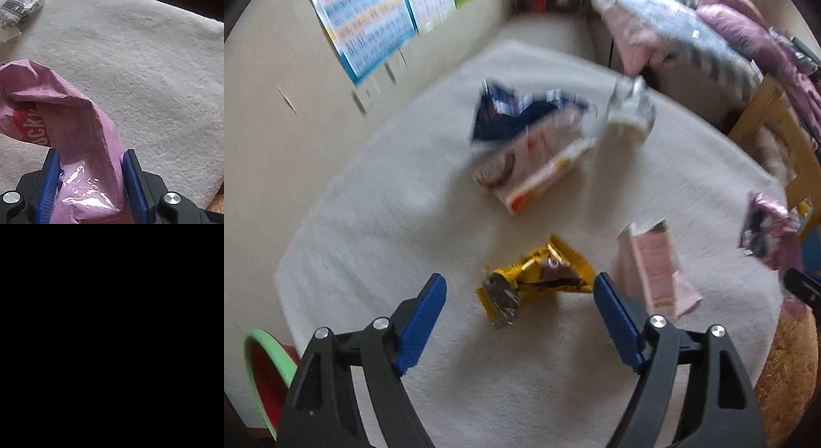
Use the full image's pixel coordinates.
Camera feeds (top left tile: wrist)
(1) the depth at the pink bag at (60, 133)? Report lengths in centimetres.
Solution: roughly 11.7 cm
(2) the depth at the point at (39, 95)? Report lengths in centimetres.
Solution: roughly 11.1 cm
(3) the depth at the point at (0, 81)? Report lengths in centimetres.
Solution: roughly 11.2 cm
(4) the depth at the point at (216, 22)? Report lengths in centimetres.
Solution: roughly 20.7 cm
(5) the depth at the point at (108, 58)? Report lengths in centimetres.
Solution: roughly 21.6 cm
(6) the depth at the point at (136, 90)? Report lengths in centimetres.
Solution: roughly 19.6 cm
